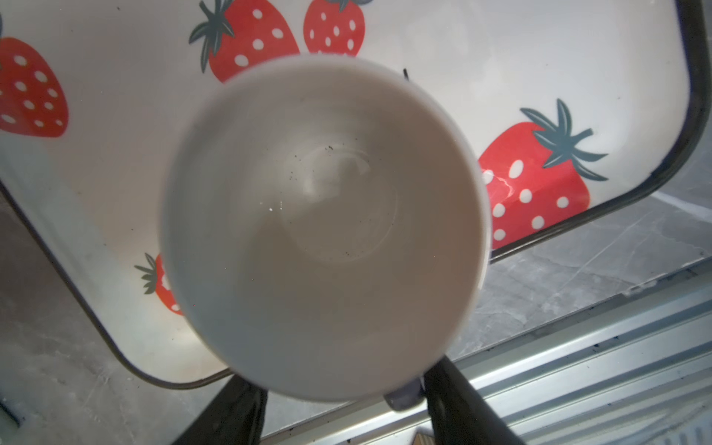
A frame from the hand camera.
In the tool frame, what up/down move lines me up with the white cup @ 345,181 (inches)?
1.8 up
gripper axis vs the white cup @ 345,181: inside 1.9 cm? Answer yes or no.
No.
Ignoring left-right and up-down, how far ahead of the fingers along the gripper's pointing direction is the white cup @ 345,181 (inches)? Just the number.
2.6
